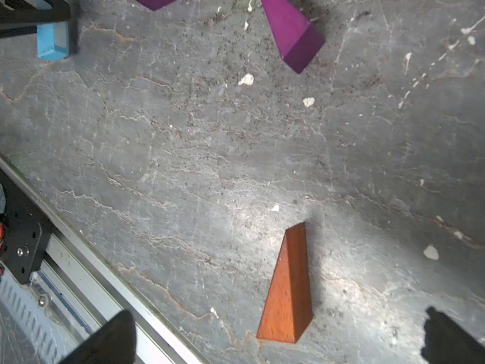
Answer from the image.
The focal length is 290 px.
The scene depth at the orange wedge at x=290, y=284 is seventeen centimetres.
